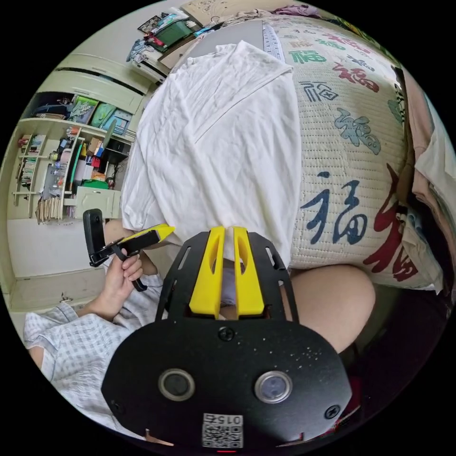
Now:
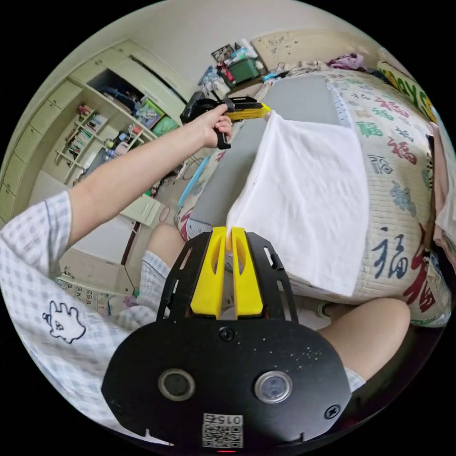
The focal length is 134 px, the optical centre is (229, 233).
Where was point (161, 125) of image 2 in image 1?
[98, 114]
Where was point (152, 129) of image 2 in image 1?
[90, 123]
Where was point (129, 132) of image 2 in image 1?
[69, 136]
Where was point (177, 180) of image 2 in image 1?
[129, 162]
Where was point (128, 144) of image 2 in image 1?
[70, 148]
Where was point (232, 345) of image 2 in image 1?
on the gripper
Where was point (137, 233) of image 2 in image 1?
hidden
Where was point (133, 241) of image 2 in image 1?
hidden
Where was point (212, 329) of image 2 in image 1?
on the gripper
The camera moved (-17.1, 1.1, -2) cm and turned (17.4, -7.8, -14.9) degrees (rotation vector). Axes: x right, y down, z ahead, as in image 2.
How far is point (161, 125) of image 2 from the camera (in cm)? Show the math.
In image 1: (98, 114)
Lens distortion: too large to triangulate
Depth by eye: about 179.0 cm
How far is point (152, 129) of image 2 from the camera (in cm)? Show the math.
In image 1: (90, 123)
Lens distortion: too large to triangulate
Depth by eye: about 174.8 cm
